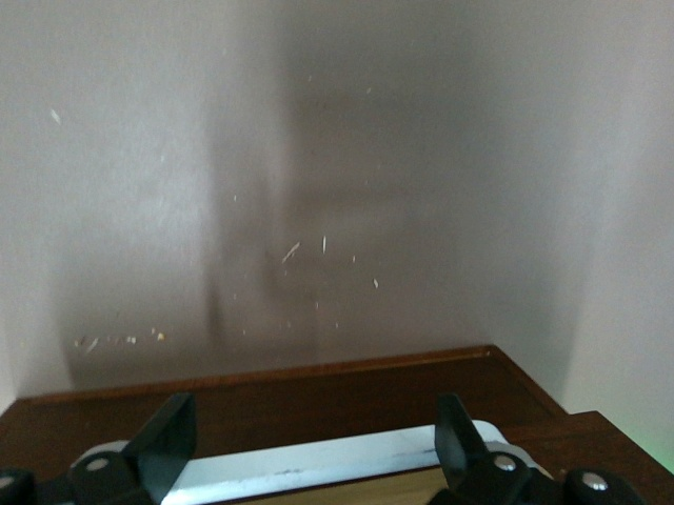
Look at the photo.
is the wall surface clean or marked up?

it's marked up, with dark smudges and little chips and scratches.

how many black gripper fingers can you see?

there are two black gripper fingers.

what's the gap in depth from pixel (60, 149) to pixel (450, 251)
[centimeters]

7.0

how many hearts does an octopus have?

an octopus has three hearts.

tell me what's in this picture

a gripper is down by a pale bar on a dark brown wooden piece, with a scuffed, chipped grey-white wall behind it.

